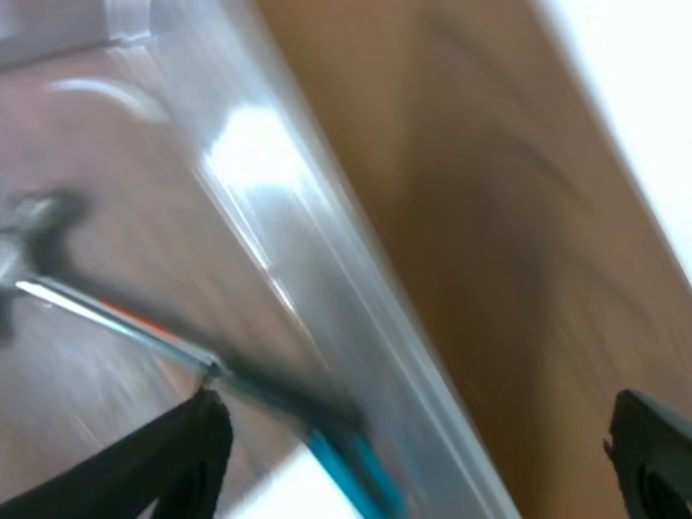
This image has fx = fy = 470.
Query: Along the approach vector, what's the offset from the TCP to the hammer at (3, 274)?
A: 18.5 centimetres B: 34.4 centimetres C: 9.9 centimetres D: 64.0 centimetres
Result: C: 9.9 centimetres
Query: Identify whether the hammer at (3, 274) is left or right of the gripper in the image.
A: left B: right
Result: A: left
